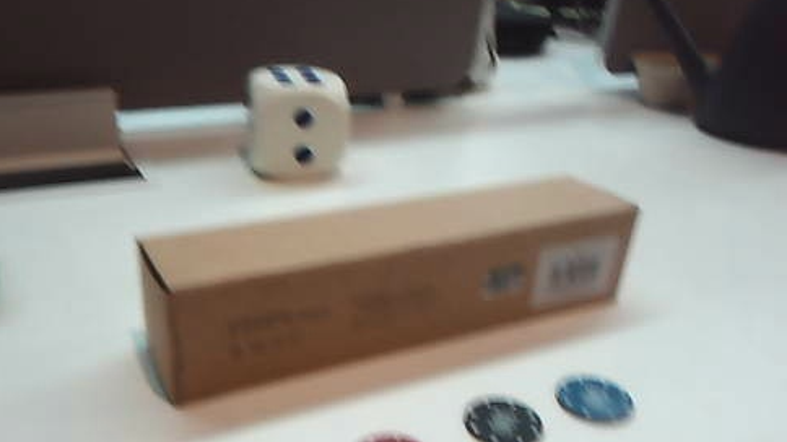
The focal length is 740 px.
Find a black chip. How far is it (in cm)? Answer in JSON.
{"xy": [506, 423], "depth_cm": 36.5}
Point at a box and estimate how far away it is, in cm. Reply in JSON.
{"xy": [381, 283], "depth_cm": 38.6}
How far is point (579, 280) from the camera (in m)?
0.455
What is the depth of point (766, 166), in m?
0.733
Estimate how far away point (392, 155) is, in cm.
71.3
